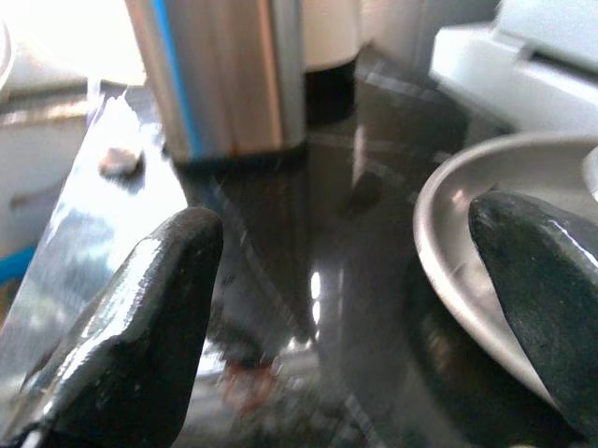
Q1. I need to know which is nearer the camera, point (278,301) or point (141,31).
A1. point (278,301)

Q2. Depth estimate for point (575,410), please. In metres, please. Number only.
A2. 0.065

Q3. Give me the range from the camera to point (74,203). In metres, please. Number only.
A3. 0.268

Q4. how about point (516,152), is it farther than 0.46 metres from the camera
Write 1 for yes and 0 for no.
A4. 0

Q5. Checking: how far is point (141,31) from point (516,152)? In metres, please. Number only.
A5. 0.237

